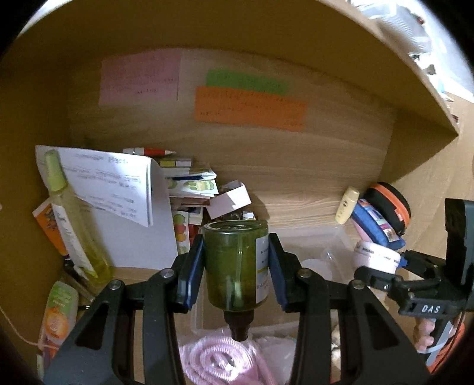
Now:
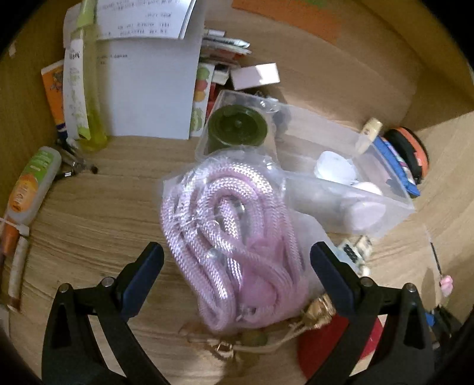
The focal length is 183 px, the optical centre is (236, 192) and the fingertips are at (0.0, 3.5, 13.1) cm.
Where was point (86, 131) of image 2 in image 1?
[92, 272]
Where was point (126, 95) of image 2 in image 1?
[117, 240]
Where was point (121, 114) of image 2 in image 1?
[117, 252]
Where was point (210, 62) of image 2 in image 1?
[182, 208]
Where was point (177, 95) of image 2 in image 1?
[162, 241]
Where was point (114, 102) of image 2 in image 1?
[107, 243]
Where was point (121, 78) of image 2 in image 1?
[107, 225]
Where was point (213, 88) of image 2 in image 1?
[192, 227]
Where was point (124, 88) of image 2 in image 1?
[114, 235]
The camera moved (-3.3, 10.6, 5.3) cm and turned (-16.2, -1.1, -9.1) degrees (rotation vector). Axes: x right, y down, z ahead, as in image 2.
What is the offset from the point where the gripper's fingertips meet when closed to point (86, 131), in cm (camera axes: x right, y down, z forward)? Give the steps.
In image 1: (92, 272)
Lens distortion: too large to triangulate
Estimated depth: about 16.4 cm
Right of the camera: about -19.2 cm
Down from the camera: about -7.8 cm
From the fingertips = (right, down, depth) - fingertips = (-19.2, -7.8, 16.4) - (0.0, 3.5, 13.1) = (-19.2, -11.3, 3.3) cm
Is that point where the fingertips would close? no
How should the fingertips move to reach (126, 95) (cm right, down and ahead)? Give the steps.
In image 1: (117, 240)
Lens distortion: too large to triangulate
Estimated depth: about 18.2 cm
Right of the camera: about -14.5 cm
Down from the camera: about -12.8 cm
From the fingertips = (right, down, depth) - fingertips = (-14.5, -12.8, 18.2) - (0.0, 3.5, 13.1) = (-14.5, -16.3, 5.1) cm
Is that point where the fingertips would close? no
